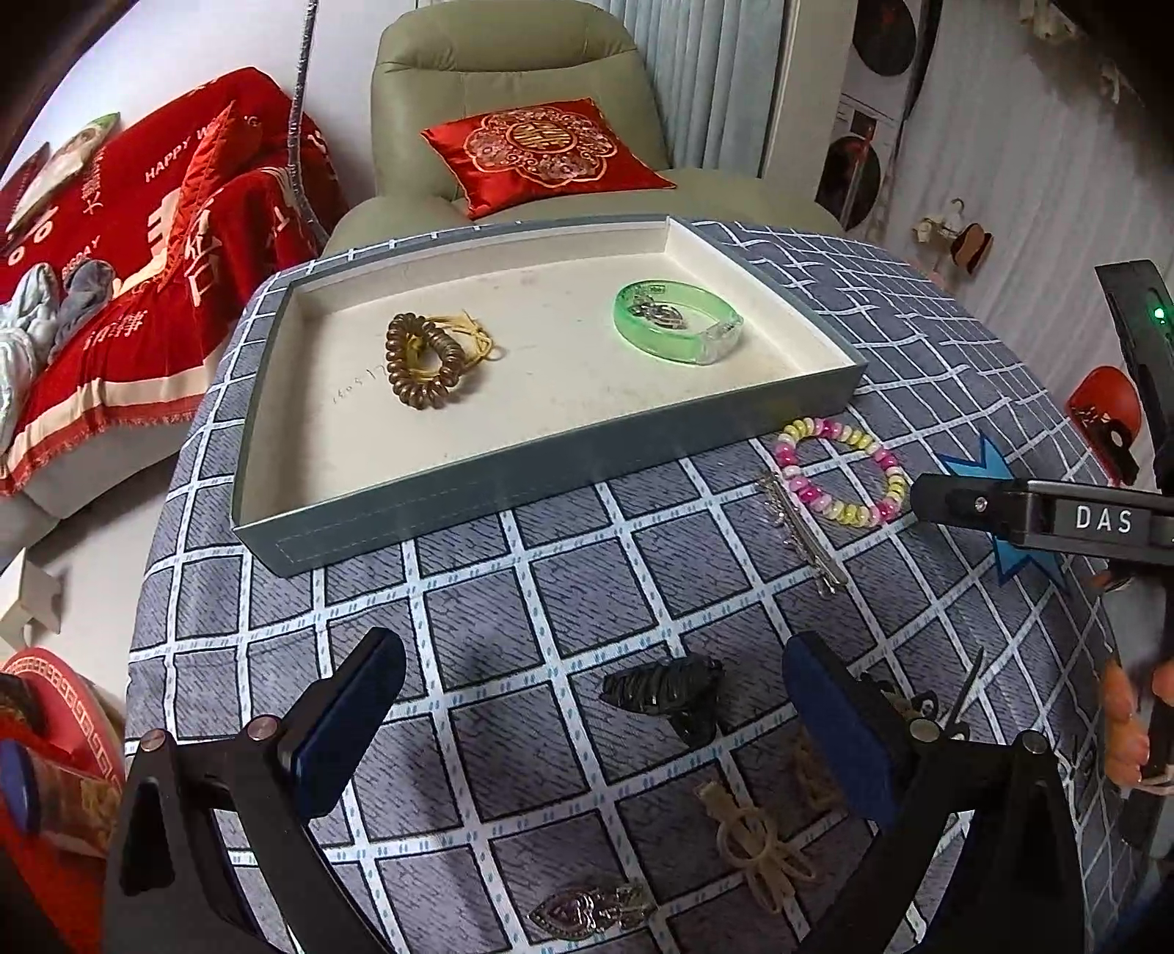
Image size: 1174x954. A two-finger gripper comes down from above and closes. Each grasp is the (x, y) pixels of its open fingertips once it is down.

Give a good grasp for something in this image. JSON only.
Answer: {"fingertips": [[384, 352], [479, 371]]}

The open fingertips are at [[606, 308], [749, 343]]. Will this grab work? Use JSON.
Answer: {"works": true}

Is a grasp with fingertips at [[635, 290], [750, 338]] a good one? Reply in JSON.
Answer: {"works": true}

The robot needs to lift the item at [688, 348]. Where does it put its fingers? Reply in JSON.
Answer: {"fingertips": [[605, 309], [751, 342]]}

